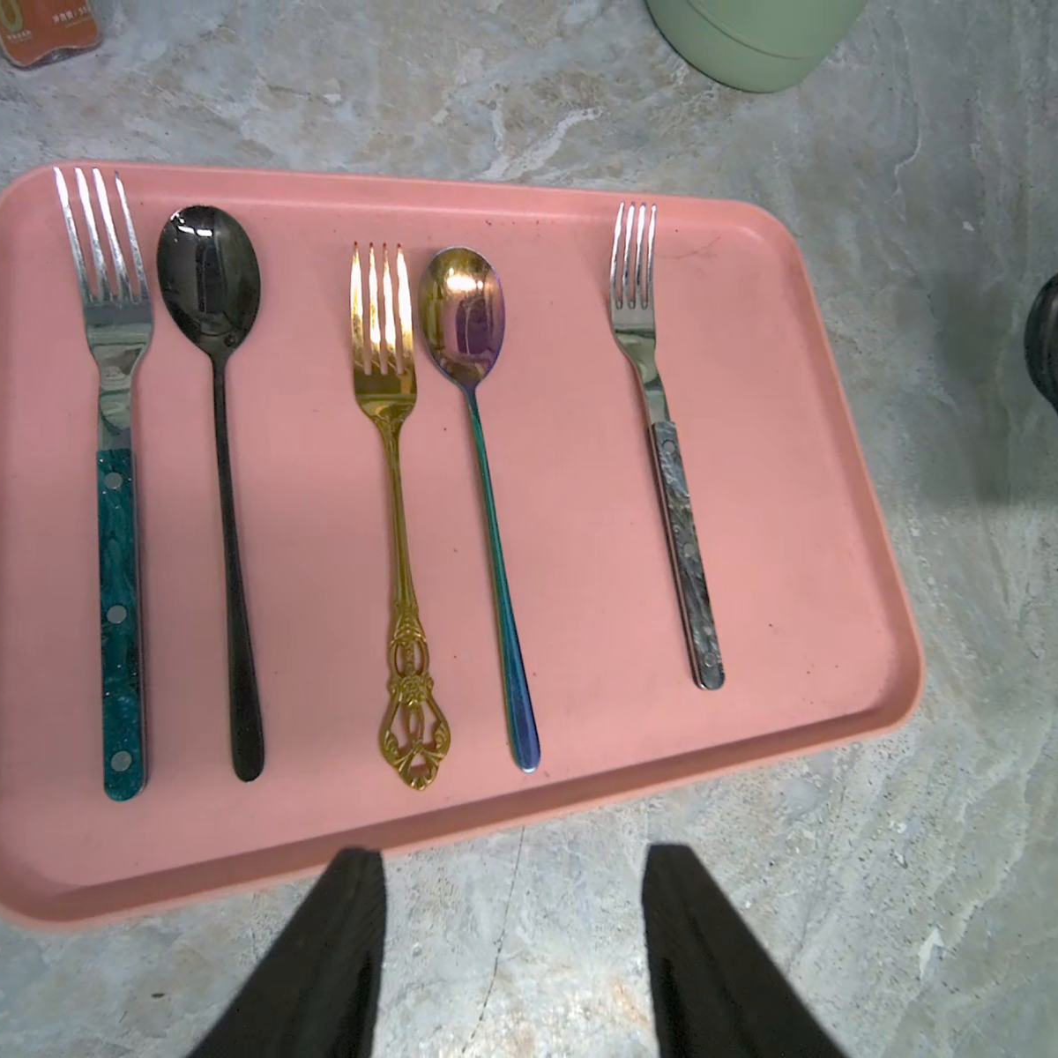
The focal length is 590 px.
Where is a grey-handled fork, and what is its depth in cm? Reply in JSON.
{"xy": [633, 229], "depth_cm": 31.4}
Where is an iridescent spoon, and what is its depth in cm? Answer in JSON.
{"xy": [463, 314], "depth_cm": 25.5}
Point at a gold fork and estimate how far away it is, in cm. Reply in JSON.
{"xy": [386, 391], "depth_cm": 25.5}
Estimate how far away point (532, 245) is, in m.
0.300
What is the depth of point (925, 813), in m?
0.276
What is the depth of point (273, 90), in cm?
28.9
